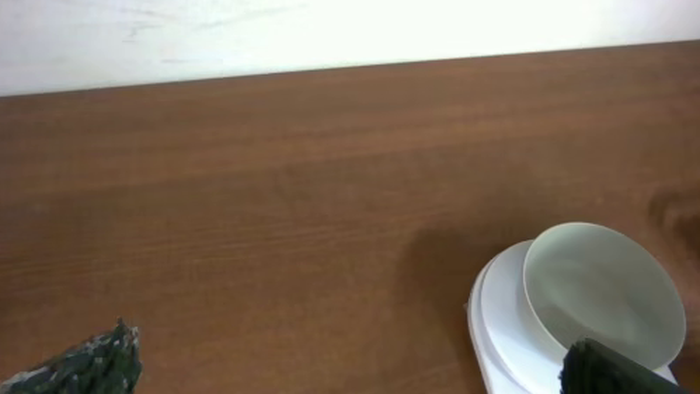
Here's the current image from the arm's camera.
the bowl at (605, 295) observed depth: 0.377 m
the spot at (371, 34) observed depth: 0.562 m
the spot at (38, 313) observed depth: 0.383 m
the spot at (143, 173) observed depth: 0.473 m
